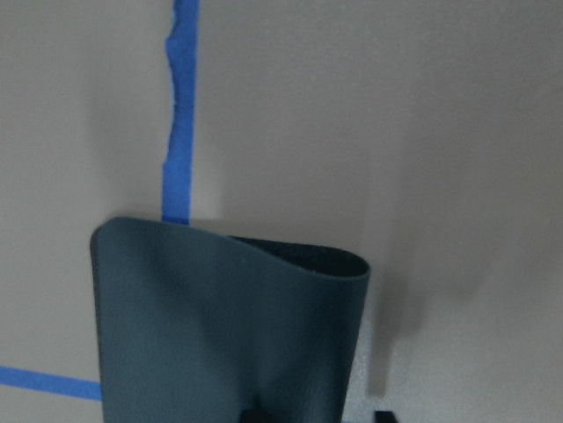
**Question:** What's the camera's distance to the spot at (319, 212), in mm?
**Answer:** Looks like 143 mm.

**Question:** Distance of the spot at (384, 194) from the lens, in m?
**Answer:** Close to 0.139 m.

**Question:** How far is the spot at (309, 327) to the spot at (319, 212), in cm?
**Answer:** They're about 3.9 cm apart.

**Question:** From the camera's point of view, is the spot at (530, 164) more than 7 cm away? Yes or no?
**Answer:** yes

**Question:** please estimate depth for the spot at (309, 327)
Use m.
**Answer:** About 0.133 m from the camera.

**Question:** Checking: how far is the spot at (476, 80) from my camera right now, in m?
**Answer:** Its depth is about 0.124 m.

